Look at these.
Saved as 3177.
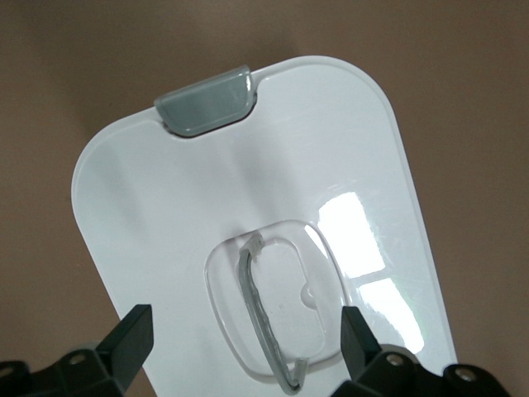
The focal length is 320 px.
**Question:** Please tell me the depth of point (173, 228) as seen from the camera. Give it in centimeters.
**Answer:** 22.4 cm

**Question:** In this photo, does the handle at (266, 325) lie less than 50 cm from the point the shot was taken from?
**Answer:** Yes

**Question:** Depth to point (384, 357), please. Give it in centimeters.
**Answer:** 10.6 cm

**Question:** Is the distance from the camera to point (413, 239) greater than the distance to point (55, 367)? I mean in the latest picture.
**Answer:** Yes

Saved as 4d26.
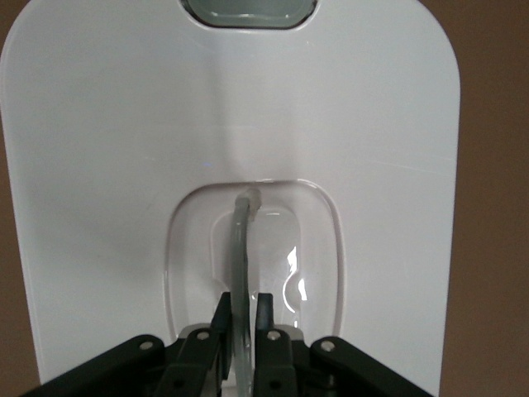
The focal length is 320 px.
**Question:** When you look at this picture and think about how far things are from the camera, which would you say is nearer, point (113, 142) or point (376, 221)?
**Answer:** Point (113, 142)

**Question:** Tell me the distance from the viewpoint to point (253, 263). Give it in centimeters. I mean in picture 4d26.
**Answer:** 19.7 cm

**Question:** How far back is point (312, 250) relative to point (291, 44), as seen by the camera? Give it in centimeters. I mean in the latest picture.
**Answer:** 3.9 cm

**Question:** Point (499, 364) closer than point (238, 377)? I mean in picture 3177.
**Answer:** No

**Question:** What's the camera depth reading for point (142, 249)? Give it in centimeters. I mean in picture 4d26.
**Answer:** 18.6 cm

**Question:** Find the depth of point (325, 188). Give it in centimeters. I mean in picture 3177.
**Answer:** 22.3 cm

